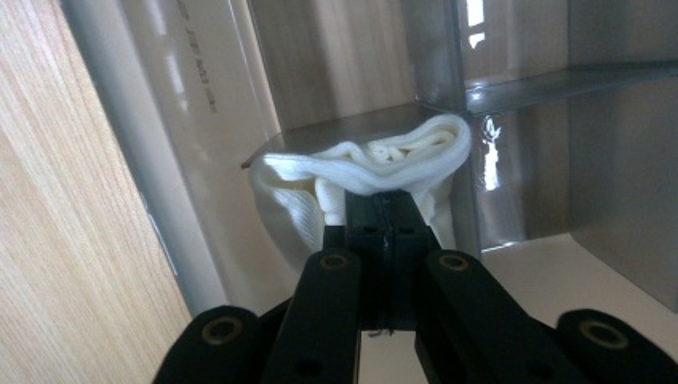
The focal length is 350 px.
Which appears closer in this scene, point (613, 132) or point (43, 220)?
point (613, 132)

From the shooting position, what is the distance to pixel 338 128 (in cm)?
12.9

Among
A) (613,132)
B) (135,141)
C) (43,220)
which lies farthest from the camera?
(43,220)

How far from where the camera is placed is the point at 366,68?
0.129 meters

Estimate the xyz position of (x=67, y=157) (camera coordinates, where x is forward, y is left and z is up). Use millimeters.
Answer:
(138, 108, 14)

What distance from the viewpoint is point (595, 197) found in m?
0.132

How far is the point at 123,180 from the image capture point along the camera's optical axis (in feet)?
0.463

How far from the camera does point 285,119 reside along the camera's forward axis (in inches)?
5.28

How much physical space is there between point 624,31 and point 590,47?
0.040ft

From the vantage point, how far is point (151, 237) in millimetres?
150

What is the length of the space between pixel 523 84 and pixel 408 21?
1.94 inches

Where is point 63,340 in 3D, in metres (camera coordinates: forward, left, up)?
(0.165, 0.132, -0.071)

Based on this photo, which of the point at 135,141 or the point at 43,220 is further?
the point at 43,220

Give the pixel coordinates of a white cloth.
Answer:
[376,170]

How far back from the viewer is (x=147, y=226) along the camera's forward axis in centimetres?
14.8

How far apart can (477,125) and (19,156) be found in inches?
7.16

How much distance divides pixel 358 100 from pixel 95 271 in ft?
0.453

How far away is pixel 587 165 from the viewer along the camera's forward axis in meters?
0.133
